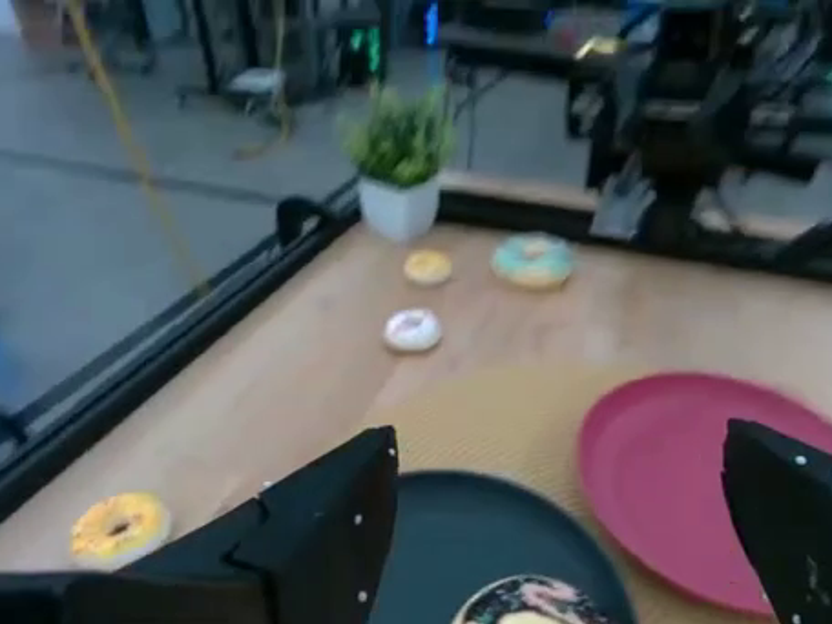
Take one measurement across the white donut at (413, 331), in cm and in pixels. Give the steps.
Actual size ≈ 4.7 cm
Edges: (385, 330), (440, 330)
Size in pixels = 440 - 385 = 55 px
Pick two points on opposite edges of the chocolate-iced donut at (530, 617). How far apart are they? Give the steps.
Actual size ≈ 6.9 cm
Edges: (457, 615), (604, 615)
Size in pixels = 604 - 457 = 147 px
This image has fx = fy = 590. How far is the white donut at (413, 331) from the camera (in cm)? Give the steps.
Depth = focal length * actual size / size in pixels = 590 * 4.7 / 55 = 50.4 cm
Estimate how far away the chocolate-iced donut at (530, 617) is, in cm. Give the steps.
Depth = focal length * actual size / size in pixels = 590 * 6.9 / 147 = 27.7 cm
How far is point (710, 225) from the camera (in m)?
0.700
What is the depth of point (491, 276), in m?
0.626
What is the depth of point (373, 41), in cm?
460.4
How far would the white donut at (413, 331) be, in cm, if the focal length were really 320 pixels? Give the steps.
Depth = focal length * actual size / size in pixels = 320 * 4.7 / 55 = 27.3 cm
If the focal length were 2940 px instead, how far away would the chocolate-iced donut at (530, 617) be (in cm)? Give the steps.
Depth = focal length * actual size / size in pixels = 2940 * 6.9 / 147 = 138.0 cm
